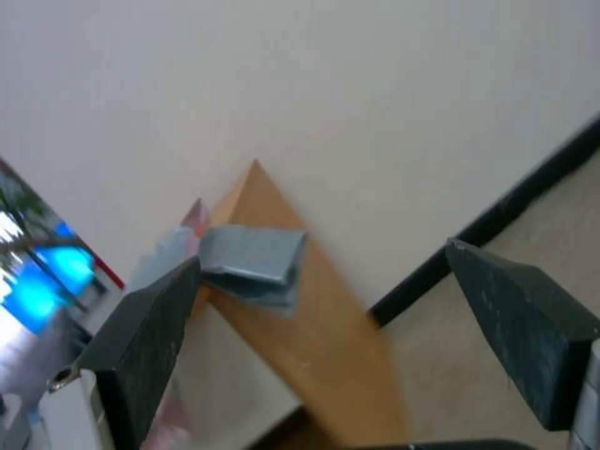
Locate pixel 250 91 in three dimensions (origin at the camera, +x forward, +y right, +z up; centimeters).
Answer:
(60.8, -9.9, 20.1)

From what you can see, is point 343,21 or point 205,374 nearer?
point 205,374

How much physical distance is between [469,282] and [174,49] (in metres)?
0.623

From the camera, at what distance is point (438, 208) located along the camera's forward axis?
69.1 cm

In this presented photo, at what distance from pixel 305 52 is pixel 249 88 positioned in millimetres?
123

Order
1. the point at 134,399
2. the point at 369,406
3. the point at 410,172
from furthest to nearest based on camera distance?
1. the point at 410,172
2. the point at 369,406
3. the point at 134,399

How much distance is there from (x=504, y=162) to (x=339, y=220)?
0.367 m

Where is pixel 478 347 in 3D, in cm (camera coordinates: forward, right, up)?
(59.0, 34.5, -17.7)

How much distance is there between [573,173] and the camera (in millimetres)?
670

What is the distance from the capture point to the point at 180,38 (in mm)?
577

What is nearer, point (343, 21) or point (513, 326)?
point (513, 326)

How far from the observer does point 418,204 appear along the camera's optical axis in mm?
687

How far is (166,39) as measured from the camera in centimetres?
57.8

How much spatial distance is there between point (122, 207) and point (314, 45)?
0.498 m

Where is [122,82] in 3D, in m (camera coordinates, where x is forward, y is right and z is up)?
(0.603, -0.353, 0.214)

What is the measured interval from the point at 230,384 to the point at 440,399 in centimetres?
41.7

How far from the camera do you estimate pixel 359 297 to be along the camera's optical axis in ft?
2.505

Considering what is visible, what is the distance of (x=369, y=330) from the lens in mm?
700

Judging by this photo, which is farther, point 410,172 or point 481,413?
point 410,172

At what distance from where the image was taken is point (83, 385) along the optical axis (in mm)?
66

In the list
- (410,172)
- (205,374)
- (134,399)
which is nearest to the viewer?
(134,399)

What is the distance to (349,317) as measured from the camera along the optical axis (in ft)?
2.099

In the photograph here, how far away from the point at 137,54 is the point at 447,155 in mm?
646
